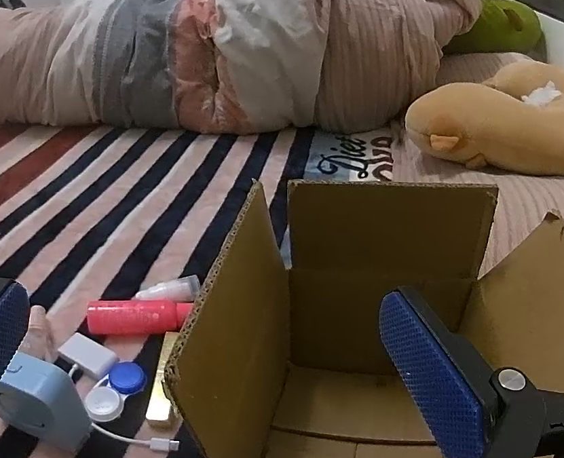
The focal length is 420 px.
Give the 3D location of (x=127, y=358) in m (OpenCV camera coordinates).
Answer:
(-0.130, 0.118, 0.339)

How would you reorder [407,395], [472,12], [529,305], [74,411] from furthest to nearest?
[472,12] > [407,395] > [74,411] > [529,305]

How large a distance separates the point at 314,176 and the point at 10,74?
584mm

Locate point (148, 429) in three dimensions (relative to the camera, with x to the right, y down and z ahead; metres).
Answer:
(-0.094, 0.159, 0.286)

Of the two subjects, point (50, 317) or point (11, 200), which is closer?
point (50, 317)

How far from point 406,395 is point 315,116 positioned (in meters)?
0.51

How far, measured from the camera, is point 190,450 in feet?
0.90

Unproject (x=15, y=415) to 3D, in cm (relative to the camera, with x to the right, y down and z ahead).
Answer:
(-18.4, 14.7, 24.0)

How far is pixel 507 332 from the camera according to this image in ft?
0.70

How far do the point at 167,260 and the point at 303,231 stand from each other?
0.764 ft

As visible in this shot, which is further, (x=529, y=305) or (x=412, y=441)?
(x=412, y=441)

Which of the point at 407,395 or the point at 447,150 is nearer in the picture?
the point at 407,395

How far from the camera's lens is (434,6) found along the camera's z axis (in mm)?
585

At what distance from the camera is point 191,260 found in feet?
1.48

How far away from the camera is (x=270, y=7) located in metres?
0.55

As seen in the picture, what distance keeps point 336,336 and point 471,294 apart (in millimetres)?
105

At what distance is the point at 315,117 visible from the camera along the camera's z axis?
700 millimetres

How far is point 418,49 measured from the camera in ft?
1.90

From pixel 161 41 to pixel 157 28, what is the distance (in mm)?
25

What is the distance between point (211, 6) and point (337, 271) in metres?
0.54

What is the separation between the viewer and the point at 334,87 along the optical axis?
25.04 inches

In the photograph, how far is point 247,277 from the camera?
0.716 feet

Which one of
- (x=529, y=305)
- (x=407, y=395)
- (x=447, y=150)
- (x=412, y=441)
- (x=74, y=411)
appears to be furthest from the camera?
(x=447, y=150)
